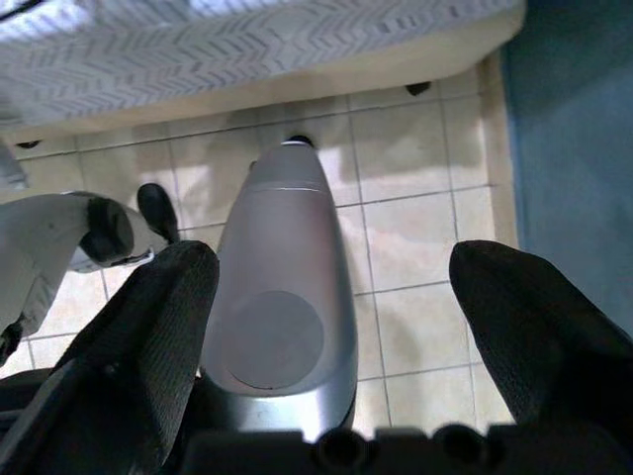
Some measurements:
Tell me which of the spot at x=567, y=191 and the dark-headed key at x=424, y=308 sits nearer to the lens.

No dark-headed key visible.

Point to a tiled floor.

x=415, y=148

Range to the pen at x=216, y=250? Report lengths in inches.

Not in view.

